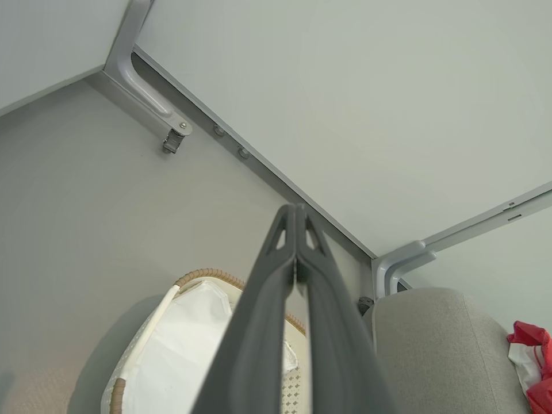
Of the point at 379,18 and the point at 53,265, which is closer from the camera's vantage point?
the point at 53,265

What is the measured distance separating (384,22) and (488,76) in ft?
0.81

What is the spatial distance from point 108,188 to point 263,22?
0.47m

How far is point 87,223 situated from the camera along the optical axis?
0.49 m

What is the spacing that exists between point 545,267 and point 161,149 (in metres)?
1.18

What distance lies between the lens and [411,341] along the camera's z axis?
0.58 metres

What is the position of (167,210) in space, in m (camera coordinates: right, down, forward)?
(-0.233, 0.008, 0.611)

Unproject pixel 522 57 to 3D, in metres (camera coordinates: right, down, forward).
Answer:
(0.489, -0.298, 0.515)

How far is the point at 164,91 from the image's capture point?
77.9 cm

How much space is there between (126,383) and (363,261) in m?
0.85

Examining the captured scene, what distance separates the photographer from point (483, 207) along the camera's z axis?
2.426 feet

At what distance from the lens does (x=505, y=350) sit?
1.703ft

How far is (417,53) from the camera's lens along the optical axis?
0.56 m

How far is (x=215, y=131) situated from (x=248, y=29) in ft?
1.03

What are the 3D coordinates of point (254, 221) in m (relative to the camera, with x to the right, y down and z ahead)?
(-0.057, 0.040, 0.766)

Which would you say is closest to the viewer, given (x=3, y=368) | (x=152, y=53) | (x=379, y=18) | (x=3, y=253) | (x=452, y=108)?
(x=3, y=368)

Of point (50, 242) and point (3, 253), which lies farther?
point (50, 242)

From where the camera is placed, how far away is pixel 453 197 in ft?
2.43

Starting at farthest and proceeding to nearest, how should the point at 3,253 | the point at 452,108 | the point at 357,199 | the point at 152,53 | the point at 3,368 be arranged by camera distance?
the point at 357,199 → the point at 152,53 → the point at 452,108 → the point at 3,253 → the point at 3,368

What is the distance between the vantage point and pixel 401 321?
62.9 cm

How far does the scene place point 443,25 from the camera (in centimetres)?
52.1

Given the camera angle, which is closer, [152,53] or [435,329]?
[435,329]

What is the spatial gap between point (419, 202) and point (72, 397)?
85.0 centimetres
